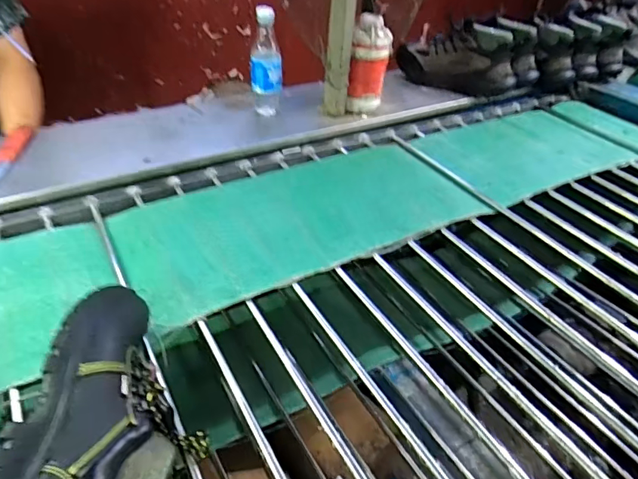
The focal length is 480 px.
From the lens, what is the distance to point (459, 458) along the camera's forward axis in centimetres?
83.9

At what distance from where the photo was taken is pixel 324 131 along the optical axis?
100.7 centimetres

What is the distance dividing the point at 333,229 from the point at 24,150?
579 millimetres

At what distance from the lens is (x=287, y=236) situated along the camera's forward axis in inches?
29.84

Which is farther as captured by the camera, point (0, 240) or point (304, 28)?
point (304, 28)

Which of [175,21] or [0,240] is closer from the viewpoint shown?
[0,240]

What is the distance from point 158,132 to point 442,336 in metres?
0.842

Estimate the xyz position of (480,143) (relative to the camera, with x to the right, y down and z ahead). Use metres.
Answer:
(0.357, -0.214, 1.058)

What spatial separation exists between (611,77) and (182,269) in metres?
1.340

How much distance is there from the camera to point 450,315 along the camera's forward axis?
1151 mm

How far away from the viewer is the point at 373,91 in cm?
103.5

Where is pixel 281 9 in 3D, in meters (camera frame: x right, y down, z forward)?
(-0.178, -1.103, 2.297)

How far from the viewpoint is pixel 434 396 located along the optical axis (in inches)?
36.41

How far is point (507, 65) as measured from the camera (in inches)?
44.61

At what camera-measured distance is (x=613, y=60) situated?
130.4 cm

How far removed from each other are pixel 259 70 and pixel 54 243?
51.1 cm

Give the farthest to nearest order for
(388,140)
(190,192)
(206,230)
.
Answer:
(388,140) → (190,192) → (206,230)

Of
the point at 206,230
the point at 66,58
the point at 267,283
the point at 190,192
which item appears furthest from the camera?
the point at 66,58

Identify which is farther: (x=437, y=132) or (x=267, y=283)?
(x=437, y=132)

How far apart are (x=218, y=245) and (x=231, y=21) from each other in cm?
183.0

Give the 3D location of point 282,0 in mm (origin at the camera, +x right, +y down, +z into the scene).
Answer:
(-172, -1129, 2258)

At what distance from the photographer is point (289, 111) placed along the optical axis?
1.044 m

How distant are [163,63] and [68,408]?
2077 mm
